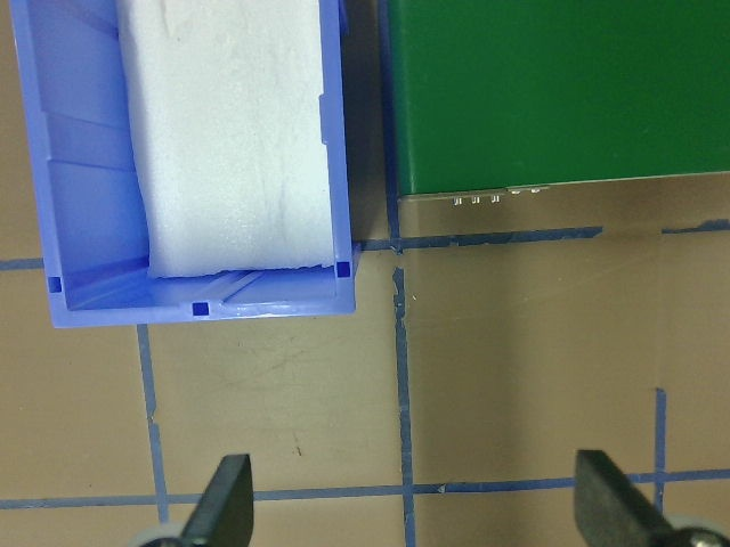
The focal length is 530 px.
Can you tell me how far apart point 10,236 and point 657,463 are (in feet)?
2.10

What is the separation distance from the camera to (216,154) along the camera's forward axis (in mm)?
426

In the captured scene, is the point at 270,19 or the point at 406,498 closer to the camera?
the point at 270,19

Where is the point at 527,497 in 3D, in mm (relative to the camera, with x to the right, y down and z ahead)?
(152, 217, 509)

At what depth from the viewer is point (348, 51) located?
44.9cm

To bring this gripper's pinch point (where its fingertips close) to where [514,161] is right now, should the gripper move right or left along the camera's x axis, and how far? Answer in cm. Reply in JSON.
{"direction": "right", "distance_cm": 9.5}

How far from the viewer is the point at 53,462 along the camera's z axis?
512mm

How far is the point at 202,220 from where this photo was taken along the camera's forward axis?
43.3 centimetres

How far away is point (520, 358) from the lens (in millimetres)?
487

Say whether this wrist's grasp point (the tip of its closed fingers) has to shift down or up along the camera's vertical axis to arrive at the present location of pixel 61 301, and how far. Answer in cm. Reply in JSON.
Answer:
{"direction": "up", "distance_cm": 3.9}

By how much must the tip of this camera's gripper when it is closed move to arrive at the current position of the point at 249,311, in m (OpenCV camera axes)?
(-0.090, -0.033, 0.182)

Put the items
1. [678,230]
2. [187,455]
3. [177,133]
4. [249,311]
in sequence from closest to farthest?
[249,311] < [177,133] < [678,230] < [187,455]

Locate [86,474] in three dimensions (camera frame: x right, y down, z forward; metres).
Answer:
(-0.277, 0.198, 0.514)

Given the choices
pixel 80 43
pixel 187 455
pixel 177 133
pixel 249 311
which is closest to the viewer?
pixel 249 311

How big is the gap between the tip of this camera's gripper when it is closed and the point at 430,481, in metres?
0.38

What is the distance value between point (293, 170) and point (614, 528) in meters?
0.36

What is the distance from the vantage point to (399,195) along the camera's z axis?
0.41 metres

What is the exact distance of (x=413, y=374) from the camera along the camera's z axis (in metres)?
0.49

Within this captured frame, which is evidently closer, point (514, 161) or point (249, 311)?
point (249, 311)

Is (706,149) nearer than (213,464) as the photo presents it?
Yes

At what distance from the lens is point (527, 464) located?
1.651 ft

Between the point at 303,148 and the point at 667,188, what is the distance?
12.51 inches

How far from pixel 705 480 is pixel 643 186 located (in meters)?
0.29

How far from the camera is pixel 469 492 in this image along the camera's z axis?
50.9cm

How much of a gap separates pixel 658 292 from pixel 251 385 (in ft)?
1.26

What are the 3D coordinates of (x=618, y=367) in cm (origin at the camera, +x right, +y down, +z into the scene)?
(23.0, 8.8, 48.7)

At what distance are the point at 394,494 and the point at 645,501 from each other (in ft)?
1.41
